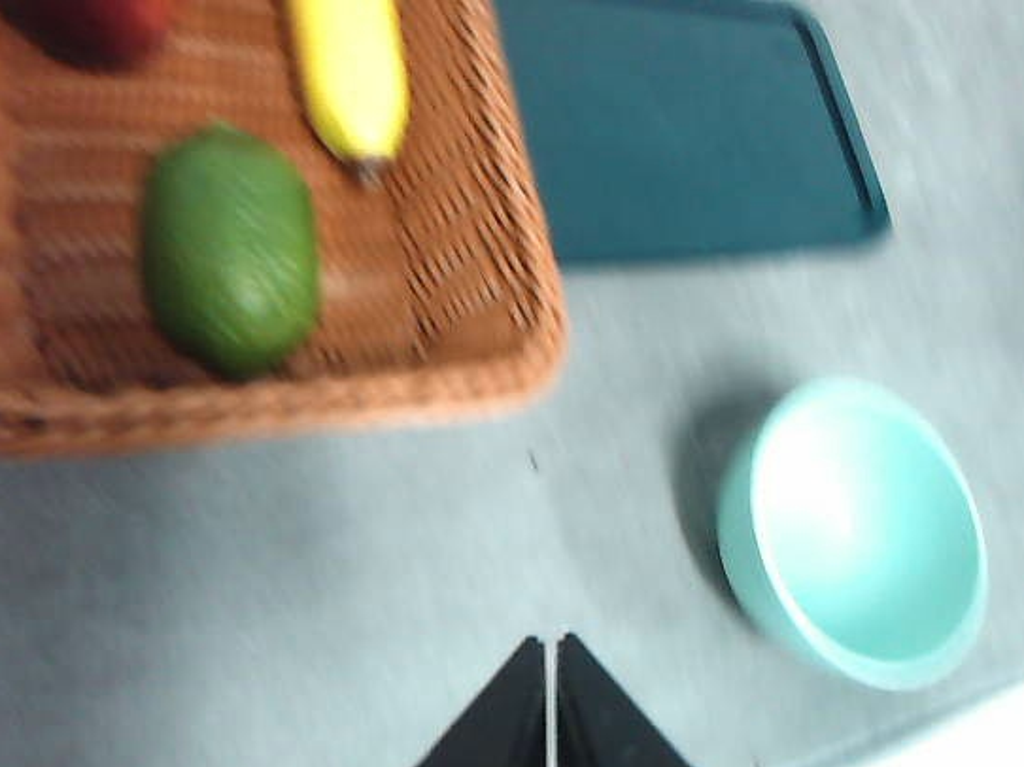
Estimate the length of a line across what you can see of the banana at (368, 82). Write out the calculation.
Actual size ≈ 3.9 cm
Endpoints: (303, 93), (407, 76)
Size in pixels = sqrt((407 - 303)^2 + (93 - 76)^2) = 105 px
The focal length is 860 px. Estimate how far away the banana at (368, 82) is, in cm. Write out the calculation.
Distance from the camera = focal length * actual size / size in pixels = 860 * 3.9 / 105 = 31.9 cm
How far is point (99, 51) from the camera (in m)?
0.288
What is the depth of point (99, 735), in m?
0.259
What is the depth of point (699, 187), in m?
0.436
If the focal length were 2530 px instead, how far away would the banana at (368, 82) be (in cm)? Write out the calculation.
Distance from the camera = focal length * actual size / size in pixels = 2530 * 3.9 / 105 = 94.0 cm
